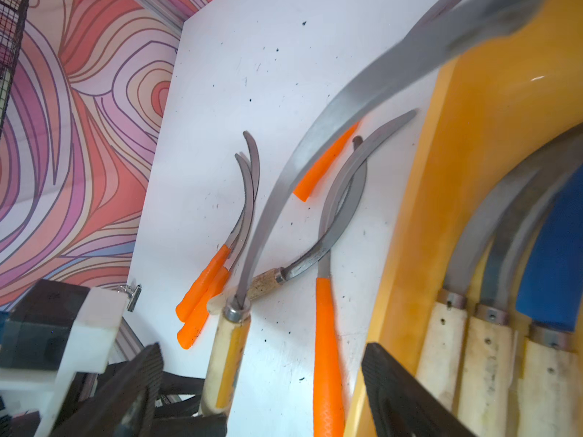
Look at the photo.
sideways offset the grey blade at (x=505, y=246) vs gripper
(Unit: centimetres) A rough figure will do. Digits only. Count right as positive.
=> 16
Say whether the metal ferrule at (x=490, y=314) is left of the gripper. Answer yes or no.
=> no
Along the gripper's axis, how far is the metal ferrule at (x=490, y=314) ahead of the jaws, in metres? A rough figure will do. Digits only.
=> 0.05
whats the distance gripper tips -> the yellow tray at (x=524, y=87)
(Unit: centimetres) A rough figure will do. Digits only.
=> 24
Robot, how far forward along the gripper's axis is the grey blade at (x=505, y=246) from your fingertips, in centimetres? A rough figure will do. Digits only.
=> 8
